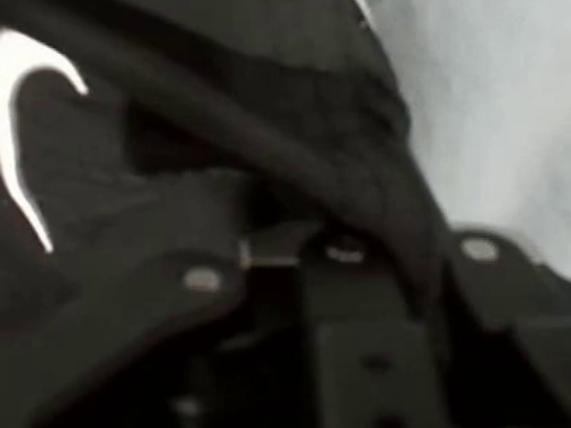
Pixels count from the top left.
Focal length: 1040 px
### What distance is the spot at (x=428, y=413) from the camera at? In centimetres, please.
From where the picture was taken, the spot at (x=428, y=413) is about 9.6 cm away.

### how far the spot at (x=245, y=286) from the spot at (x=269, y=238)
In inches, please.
The spot at (x=245, y=286) and the spot at (x=269, y=238) are 0.5 in apart.

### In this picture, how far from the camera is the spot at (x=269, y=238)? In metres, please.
The spot at (x=269, y=238) has a depth from the camera of 0.139 m.

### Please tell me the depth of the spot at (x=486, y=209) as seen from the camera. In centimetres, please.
Measured from the camera, the spot at (x=486, y=209) is 25.8 cm away.

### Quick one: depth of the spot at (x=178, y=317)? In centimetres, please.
The spot at (x=178, y=317) has a depth from the camera of 11.6 cm.

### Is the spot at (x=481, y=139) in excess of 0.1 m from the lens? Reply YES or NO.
YES

